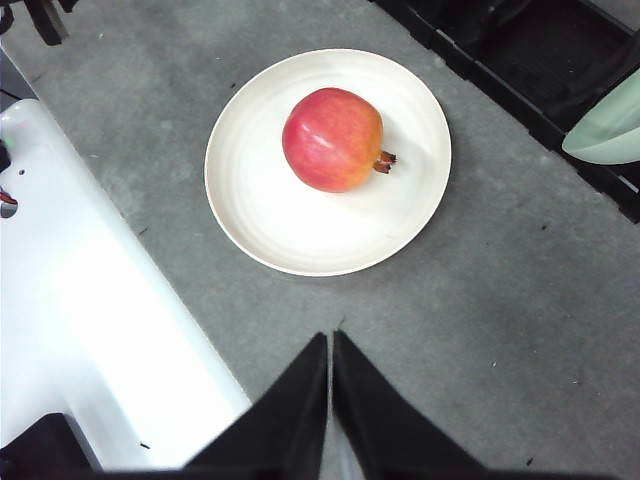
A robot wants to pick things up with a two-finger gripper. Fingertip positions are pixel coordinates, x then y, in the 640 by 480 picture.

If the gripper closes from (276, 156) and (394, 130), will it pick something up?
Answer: Yes

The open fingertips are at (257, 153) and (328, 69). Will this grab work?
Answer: No

